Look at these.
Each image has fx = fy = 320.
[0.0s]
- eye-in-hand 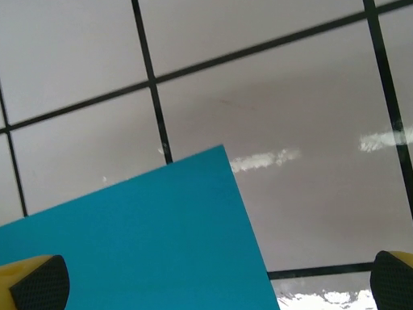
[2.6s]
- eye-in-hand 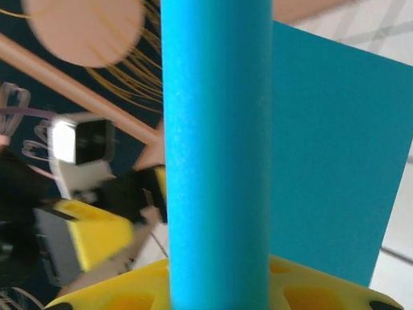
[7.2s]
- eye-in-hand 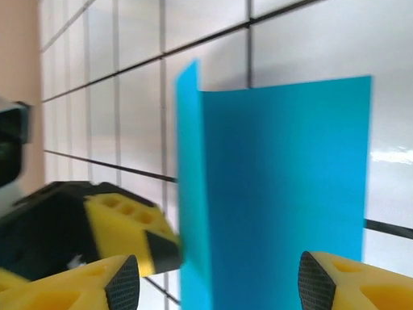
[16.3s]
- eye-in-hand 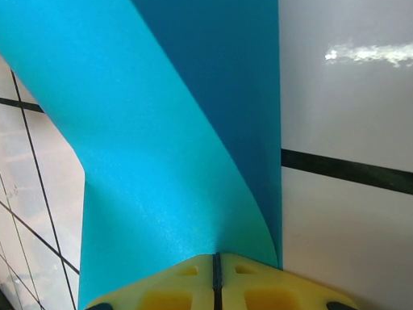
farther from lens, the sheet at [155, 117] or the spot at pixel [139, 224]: The spot at pixel [139, 224].
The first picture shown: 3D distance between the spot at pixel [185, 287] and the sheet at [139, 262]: 27 millimetres.
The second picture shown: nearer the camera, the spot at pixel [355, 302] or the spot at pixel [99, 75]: The spot at pixel [355, 302].
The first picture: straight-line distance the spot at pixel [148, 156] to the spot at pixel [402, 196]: 114 millimetres.
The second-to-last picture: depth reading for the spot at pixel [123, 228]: 174 millimetres.
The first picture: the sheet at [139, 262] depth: 165 millimetres.
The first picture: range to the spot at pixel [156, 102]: 157 millimetres.
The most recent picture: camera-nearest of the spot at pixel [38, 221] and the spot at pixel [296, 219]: The spot at pixel [296, 219].
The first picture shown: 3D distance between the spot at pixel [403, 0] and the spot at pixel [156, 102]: 112 millimetres.
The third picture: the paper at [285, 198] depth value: 165 millimetres.
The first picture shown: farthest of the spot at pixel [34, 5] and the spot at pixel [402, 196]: The spot at pixel [34, 5].
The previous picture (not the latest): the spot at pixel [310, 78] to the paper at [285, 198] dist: 62 millimetres.
